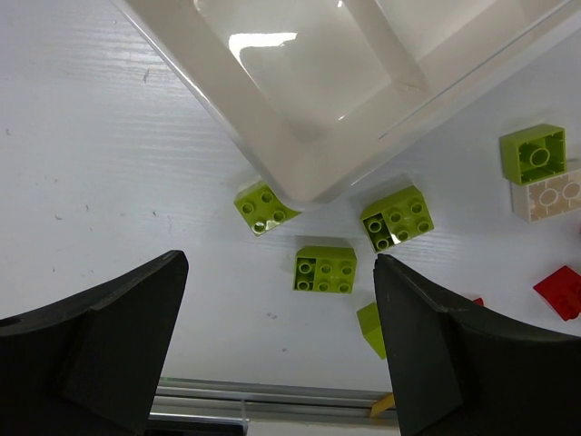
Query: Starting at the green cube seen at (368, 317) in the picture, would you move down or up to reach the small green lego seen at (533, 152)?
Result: up
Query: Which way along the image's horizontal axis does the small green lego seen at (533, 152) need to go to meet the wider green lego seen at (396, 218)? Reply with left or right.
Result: left
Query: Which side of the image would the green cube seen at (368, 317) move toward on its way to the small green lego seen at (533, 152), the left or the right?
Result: right
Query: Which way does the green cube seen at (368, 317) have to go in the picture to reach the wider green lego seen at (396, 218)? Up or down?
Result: up
